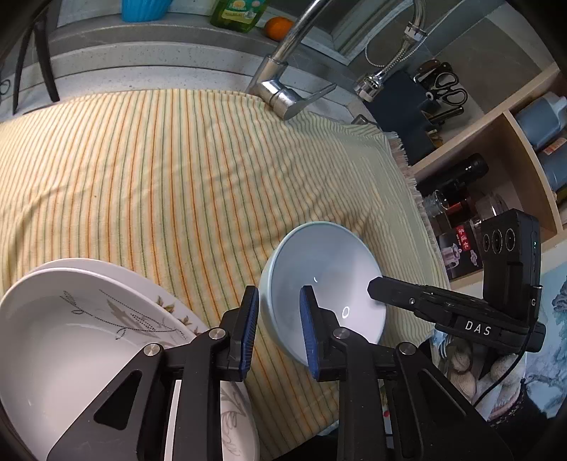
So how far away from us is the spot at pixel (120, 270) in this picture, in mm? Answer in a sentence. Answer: The camera is separated from the spot at pixel (120, 270) by 101 mm.
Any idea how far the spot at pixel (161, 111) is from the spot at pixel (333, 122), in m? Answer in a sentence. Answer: The vector from the spot at pixel (161, 111) to the spot at pixel (333, 122) has a length of 0.28 m.
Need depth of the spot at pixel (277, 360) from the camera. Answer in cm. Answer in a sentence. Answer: The distance from the camera to the spot at pixel (277, 360) is 16 cm.
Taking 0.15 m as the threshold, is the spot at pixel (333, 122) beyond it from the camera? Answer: yep
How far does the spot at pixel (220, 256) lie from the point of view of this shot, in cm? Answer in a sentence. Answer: Along the camera's viewing axis, the spot at pixel (220, 256) is 17 cm out.
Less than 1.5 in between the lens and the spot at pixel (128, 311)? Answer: nope
